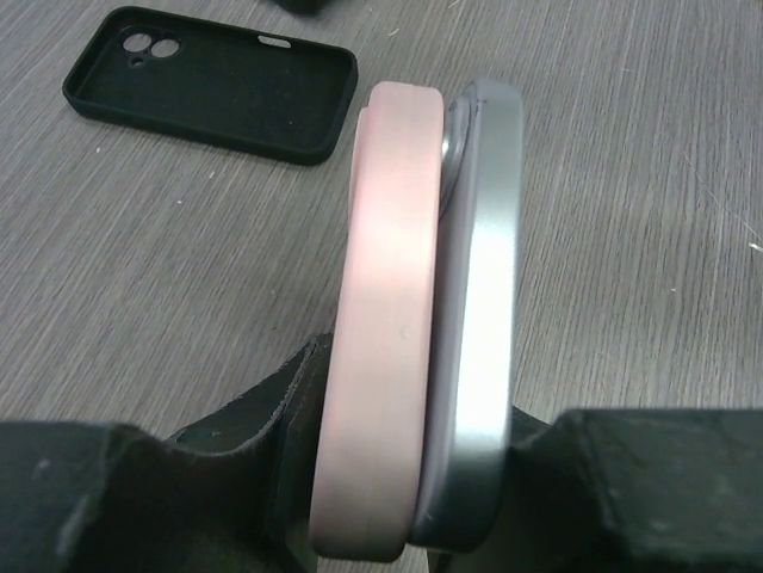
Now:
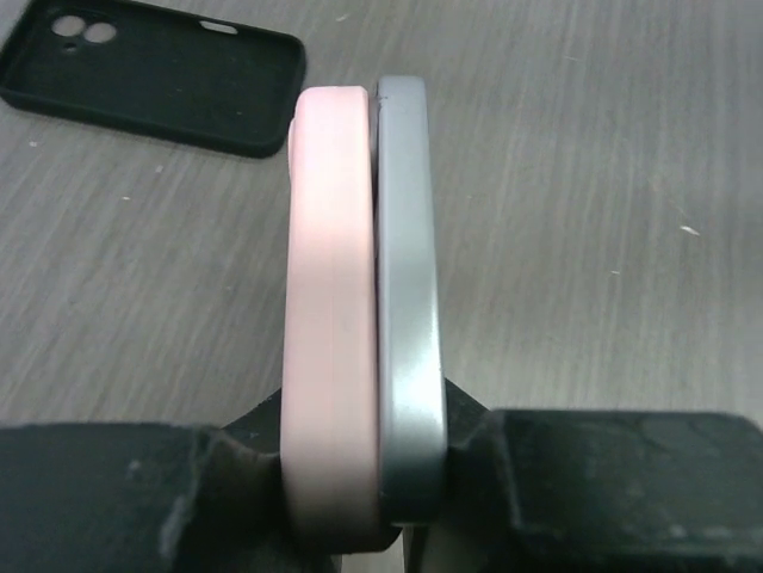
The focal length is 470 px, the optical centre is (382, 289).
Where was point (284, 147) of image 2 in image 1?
[334, 155]
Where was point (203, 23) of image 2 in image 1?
[260, 37]
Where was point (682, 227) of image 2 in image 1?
[750, 244]
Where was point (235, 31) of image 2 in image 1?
[290, 45]
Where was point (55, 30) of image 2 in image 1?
[125, 46]
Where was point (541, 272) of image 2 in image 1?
[593, 287]
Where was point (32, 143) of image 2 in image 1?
[98, 150]
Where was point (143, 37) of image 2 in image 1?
[203, 52]
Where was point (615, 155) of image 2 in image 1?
[674, 168]
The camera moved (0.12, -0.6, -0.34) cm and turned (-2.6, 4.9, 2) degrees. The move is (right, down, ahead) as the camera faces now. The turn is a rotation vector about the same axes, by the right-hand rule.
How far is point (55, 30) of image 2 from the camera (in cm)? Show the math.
Same point in image 1: (125, 46)
Lens distortion: small
Corrected for the turn = (125, 46) rotated by (2.6, -4.9, -2) degrees = (53, 15)
Shift in y = 15 − 30 = -15 px
Pixels from centre = 15 − 289 = -274 px
Depth = (focal length × move down − pixels from centre × move ahead) ÷ shift = (470 × (-0.6) − (-274) × (-0.34)) ÷ (-15) = (-282 − 93.16) ÷ (-15) = -375.16 ÷ (-15) = 25.0 cm
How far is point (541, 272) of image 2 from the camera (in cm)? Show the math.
Same point in image 1: (593, 287)
Lens distortion: small
Corrected for the turn = (593, 287) rotated by (2.6, -4.9, -2) degrees = (546, 260)
Shift in y = 260 − 272 = -12 px
Pixels from centre = 260 − 289 = -29 px
Depth = (focal length × move down − pixels from centre × move ahead) ÷ shift = (470 × (-0.6) − (-29) × (-0.34)) ÷ (-12) = (-282 − 9.86) ÷ (-12) = -291.86 ÷ (-12) = 24.3 cm
